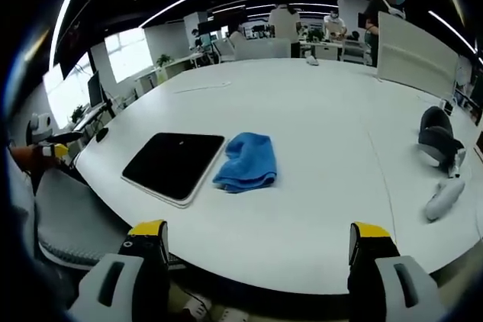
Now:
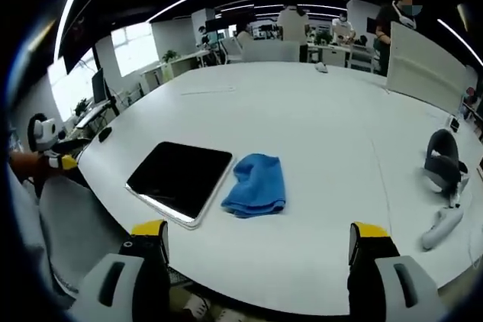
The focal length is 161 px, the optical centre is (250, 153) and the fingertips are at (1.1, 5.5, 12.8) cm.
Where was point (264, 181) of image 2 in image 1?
[255, 157]
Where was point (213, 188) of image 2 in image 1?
[205, 168]
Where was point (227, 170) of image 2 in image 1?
[218, 151]
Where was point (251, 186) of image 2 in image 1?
[242, 162]
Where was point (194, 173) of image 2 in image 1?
[187, 157]
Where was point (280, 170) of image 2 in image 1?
[271, 147]
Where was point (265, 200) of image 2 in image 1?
[256, 173]
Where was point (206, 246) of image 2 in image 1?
[197, 224]
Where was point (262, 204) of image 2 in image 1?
[253, 178]
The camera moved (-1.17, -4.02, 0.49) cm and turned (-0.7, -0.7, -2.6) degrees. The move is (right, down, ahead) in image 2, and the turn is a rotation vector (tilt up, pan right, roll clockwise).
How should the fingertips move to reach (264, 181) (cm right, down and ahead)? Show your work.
In image 1: (255, 157)
Lens distortion: small
With the camera's turn undone = (255, 157) rotated by (0.7, 0.7, 2.6) degrees = (257, 155)
Parallax in y = 155 - 181 = -26 px
Pixels from centre = 155 - 153 = 2 px
Depth = (focal length * move down - pixels from centre * move ahead) / parallax = (161 * (-4.02) - 2 * 0.49) / (-26) = (-647.22 - 0.98) / (-26) = -648.2 / (-26) = 24.9 cm
Right of the camera = (x - centre x) * depth / focal length = (264 - 250) * 24.9 / 161 = 2.2 cm
Down from the camera = (y - centre y) * depth / focal length = (181 - 153) * 24.9 / 161 = 4.3 cm
Offset = (right, down, depth) - fingertips = (2.2, 4.3, 24.9) - (1.1, 5.5, 12.8) = (1.1, -1.2, 12.1) cm
Between the fingers? no
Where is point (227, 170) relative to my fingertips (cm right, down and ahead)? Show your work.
In image 1: (218, 151)
Lens distortion: small
With the camera's turn undone = (218, 151) rotated by (0.7, 0.7, 2.6) degrees = (220, 148)
Parallax in y = 148 - 170 = -22 px
Pixels from centre = 148 - 153 = -5 px
Depth = (focal length * move down - pixels from centre * move ahead) / parallax = (161 * (-4.02) - (-5) * 0.49) / (-22) = (-647.22 - (-2.45)) / (-22) = -644.77 / (-22) = 29.3 cm
Right of the camera = (x - centre x) * depth / focal length = (227 - 250) * 29.3 / 161 = -4.2 cm
Down from the camera = (y - centre y) * depth / focal length = (170 - 153) * 29.3 / 161 = 3.1 cm
Offset = (right, down, depth) - fingertips = (-4.2, 3.1, 29.3) - (1.1, 5.5, 12.8) = (-5.3, -2.4, 16.5) cm
Between the fingers? no
